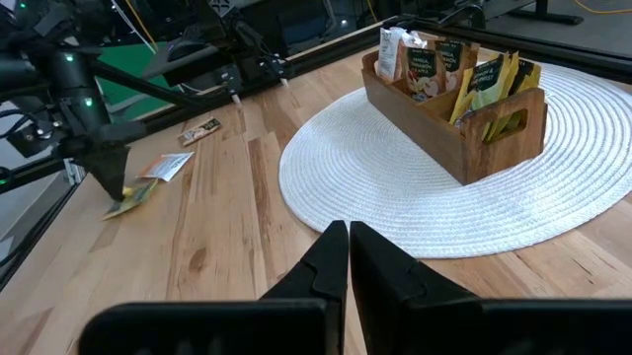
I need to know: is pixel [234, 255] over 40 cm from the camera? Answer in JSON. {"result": false}
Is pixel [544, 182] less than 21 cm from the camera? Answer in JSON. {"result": false}
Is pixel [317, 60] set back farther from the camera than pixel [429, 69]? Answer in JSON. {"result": true}
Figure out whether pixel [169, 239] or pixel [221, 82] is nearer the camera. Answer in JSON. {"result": "pixel [169, 239]"}
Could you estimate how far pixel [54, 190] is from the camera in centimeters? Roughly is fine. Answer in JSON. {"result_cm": 57}
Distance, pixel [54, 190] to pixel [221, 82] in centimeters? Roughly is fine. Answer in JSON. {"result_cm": 38}
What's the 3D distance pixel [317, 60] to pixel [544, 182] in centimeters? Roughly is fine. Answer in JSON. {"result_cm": 53}
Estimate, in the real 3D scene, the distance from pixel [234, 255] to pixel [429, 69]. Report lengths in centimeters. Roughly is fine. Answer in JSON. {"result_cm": 27}
